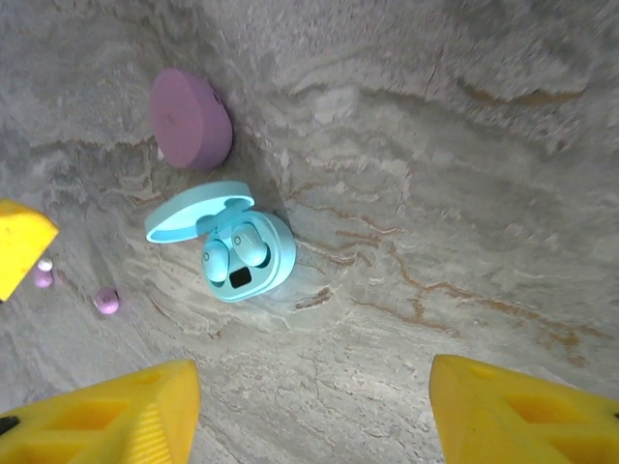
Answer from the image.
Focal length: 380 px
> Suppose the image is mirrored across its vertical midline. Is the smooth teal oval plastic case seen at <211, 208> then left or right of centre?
right
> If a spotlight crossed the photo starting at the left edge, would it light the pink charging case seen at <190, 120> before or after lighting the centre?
before
